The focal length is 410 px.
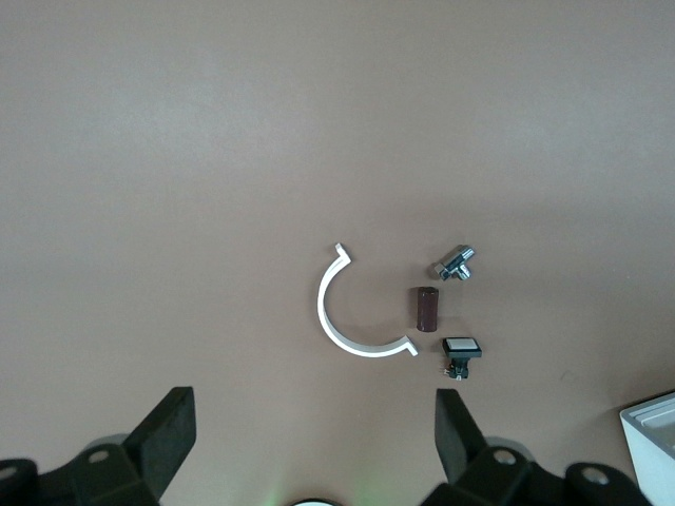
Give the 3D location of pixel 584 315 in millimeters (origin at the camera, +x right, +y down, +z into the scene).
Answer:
(371, 89, 617)

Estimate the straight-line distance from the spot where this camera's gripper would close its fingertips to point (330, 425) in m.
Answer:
0.53

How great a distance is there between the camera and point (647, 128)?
556 mm

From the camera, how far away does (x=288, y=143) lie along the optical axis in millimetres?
556

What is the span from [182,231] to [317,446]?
1.320ft

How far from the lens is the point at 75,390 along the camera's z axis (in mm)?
638

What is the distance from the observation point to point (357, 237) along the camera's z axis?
1.922 feet

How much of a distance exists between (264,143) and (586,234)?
47.8 centimetres

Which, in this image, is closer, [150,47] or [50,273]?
[150,47]

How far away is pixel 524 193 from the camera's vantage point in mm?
574

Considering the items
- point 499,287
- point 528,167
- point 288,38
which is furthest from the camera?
point 499,287

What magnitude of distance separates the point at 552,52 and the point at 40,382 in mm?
886

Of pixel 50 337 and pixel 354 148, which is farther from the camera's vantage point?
pixel 50 337

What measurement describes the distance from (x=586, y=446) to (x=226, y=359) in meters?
0.61

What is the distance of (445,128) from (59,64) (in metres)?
0.52

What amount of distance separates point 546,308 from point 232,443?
54.0 centimetres

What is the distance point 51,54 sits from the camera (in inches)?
20.73

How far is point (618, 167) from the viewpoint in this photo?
0.57 metres

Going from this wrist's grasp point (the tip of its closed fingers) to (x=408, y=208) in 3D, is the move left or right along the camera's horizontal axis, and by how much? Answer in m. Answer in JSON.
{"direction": "right", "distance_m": 0.106}

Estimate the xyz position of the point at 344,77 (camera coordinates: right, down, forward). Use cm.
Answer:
(0.5, -23.8, 53.7)

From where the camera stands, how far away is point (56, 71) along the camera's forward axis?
1.742 feet

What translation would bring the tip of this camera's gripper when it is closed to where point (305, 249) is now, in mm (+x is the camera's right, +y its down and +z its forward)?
(-41, -74, 425)

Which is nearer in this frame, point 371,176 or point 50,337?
point 371,176

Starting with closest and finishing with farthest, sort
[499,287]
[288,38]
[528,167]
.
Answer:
[288,38]
[528,167]
[499,287]

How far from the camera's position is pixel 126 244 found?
0.58 meters

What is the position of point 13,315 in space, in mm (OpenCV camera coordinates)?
(-491, 87, 608)

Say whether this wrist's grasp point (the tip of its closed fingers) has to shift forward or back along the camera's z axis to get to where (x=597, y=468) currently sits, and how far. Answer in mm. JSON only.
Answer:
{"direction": "back", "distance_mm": 58}
